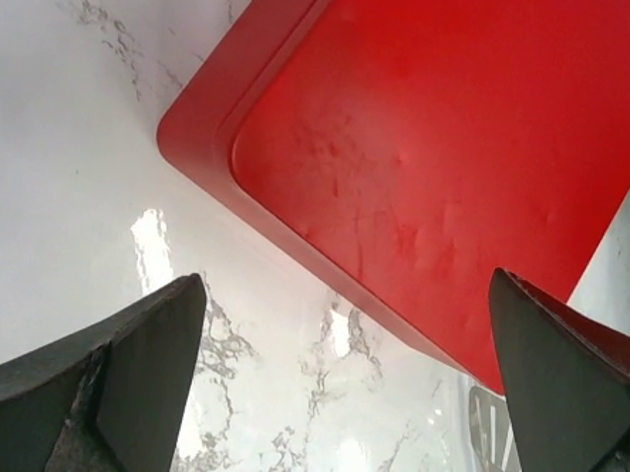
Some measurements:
### closer one? the point at <188, 371> / the point at <199, 252>
Answer in a sentence.
Between the point at <199, 252> and the point at <188, 371>, the nearer to the camera turns out to be the point at <188, 371>.

### Camera distance of the point at <95, 132>? [mm] No need to be exact. Answer in a sentence.
Looking through the camera, the point at <95, 132> is about 204 mm away.

### Is the point at <91, 231> more than 500 mm from where the picture was taken?
no

### how far away is the point at <191, 56> from the point at <255, 326>
[mm] No need to be exact. Answer in a sentence.
The Euclidean distance from the point at <255, 326> to the point at <191, 56> measures 120 mm.

### In this picture, how far from the camera is the point at <191, 56>? [mm] No need to be exact. Answer in a sentence.
The estimated depth of the point at <191, 56> from the camera is 218 mm.

### If I'm looking through this camera, how far away is the point at <255, 326>? [mm] No need to be exact. Answer in a sentence.
The distance from the camera to the point at <255, 326> is 259 mm.

### Depth to the point at <319, 394>, please. [mm] No need to be exact. Answer in a sentence.
The point at <319, 394> appears at a camera distance of 288 mm.

